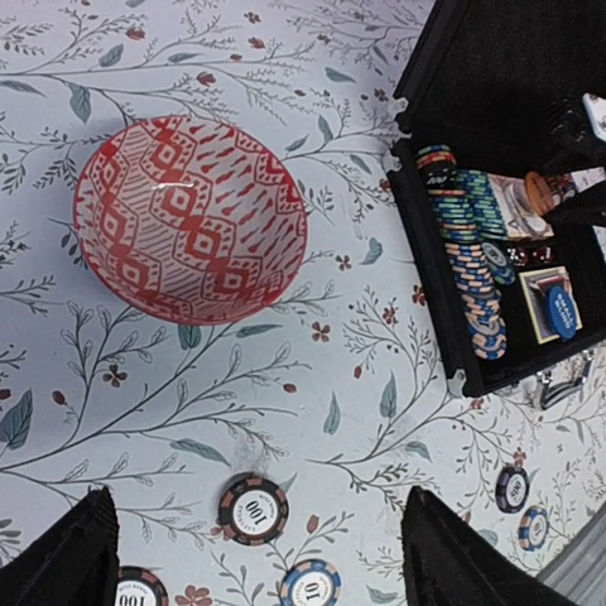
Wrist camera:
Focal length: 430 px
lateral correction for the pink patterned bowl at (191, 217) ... Left
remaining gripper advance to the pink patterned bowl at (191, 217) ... 19 centimetres
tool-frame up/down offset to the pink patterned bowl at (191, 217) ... Up 2 centimetres
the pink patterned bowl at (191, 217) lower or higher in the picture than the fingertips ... Higher
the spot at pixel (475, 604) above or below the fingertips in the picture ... Below
